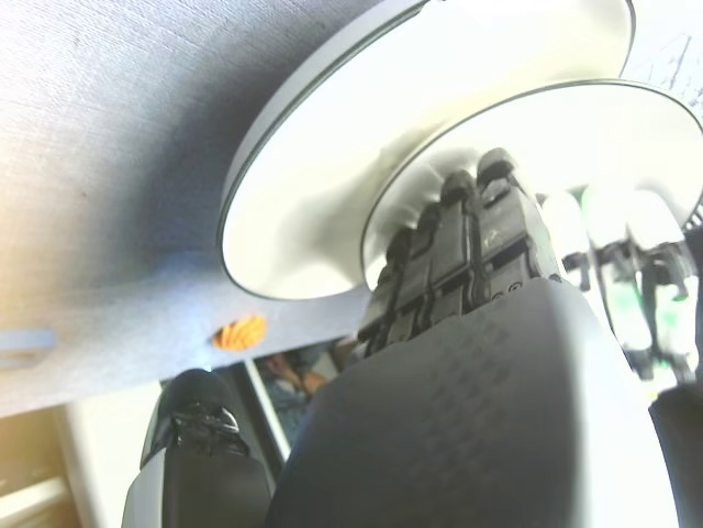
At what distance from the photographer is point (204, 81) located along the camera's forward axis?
0.102 m

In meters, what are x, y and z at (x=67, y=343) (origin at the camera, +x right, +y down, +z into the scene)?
(-0.157, 0.032, 0.182)

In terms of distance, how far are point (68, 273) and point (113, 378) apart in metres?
0.144

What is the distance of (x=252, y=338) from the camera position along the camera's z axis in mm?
288

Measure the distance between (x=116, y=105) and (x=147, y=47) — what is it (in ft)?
0.060

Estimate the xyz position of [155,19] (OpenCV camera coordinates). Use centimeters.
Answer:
(-5.2, -6.1, 8.3)

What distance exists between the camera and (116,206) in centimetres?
12.4

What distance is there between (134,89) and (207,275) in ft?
0.377

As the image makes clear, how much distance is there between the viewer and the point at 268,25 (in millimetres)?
98

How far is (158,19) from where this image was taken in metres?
0.083

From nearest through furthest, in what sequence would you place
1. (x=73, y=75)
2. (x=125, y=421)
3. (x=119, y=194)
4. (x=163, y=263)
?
(x=73, y=75)
(x=119, y=194)
(x=163, y=263)
(x=125, y=421)

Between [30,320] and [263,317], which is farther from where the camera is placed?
[263,317]

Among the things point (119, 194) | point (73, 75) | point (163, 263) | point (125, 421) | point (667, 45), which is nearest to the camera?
point (73, 75)

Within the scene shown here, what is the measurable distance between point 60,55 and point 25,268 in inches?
3.36

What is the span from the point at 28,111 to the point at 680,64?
376mm

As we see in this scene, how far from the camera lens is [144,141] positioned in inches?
4.28

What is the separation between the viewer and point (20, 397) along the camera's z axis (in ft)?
0.662

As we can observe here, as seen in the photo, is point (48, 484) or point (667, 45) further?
point (48, 484)

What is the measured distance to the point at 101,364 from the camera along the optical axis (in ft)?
0.728

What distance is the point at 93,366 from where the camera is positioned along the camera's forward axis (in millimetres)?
218

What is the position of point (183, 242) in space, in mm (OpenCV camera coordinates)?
(-85, -17, 160)

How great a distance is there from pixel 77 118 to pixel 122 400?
0.527 m

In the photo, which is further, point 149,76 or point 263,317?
point 263,317
